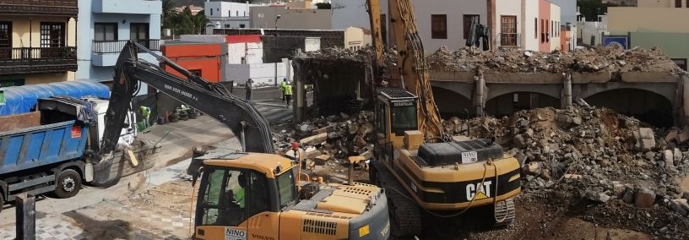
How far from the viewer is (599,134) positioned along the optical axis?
18707mm

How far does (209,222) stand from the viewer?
10.1m

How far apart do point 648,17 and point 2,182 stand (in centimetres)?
4093

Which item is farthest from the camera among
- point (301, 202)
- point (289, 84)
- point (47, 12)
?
point (289, 84)

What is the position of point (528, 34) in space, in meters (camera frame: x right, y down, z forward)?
(8.25, -3.83, 33.32)

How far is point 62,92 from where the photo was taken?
766 inches

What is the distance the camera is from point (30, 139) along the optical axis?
14928 millimetres

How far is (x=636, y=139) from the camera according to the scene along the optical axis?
60.9ft

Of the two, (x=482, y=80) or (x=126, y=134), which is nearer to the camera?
(x=126, y=134)

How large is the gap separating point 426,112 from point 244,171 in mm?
8816

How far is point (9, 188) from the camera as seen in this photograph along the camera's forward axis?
14.9 meters

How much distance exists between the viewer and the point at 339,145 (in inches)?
864

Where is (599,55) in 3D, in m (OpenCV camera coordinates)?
(8.50, -2.15, 24.65)

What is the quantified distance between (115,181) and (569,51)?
16959 millimetres

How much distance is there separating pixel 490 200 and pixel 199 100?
19.3ft

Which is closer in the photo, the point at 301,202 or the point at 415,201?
the point at 301,202

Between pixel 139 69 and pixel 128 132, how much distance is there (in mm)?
3739

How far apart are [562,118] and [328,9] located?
51.4 meters

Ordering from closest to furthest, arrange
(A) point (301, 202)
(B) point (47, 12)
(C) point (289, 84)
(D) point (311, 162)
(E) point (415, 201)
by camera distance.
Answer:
(A) point (301, 202) → (E) point (415, 201) → (D) point (311, 162) → (B) point (47, 12) → (C) point (289, 84)

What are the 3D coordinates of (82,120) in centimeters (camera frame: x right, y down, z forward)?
(-530, -2, 1617)

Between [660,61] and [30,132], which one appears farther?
[660,61]

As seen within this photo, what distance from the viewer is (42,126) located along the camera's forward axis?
15.1 metres

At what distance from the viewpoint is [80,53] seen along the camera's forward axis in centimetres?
2954
